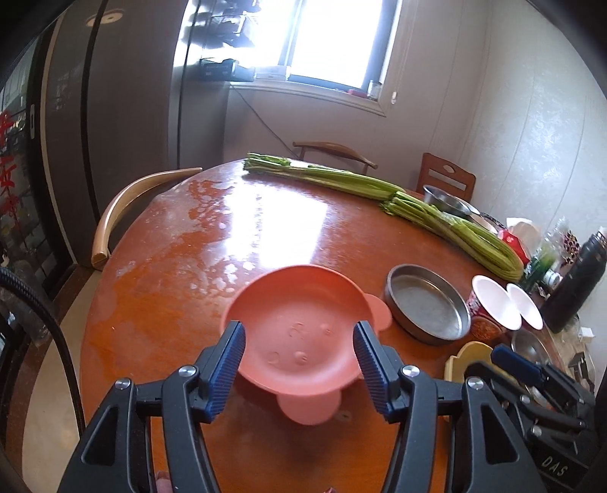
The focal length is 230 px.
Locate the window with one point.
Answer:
(334, 38)

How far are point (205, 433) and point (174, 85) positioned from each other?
0.884 m

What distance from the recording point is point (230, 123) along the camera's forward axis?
1.135 metres

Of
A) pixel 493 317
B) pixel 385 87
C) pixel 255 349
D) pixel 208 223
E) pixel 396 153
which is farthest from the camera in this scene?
pixel 396 153

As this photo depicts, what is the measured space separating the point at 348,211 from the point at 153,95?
742mm

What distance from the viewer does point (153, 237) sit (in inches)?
11.33

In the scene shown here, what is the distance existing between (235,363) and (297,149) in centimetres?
137.7

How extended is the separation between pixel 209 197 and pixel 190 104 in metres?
0.602

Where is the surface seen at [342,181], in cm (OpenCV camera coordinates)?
(10.0, -20.7, 54.3)

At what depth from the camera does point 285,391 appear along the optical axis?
152 millimetres

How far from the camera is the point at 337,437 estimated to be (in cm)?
15.1

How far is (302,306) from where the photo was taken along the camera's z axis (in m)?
0.245

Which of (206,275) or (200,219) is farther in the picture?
(200,219)

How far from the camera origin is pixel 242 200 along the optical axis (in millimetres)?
417

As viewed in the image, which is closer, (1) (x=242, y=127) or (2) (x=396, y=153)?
(1) (x=242, y=127)

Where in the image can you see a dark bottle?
(577, 281)

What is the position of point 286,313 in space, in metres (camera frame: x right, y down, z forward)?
(-0.015, 0.049, 0.235)

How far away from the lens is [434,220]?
1.551ft

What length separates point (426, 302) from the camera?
0.974ft
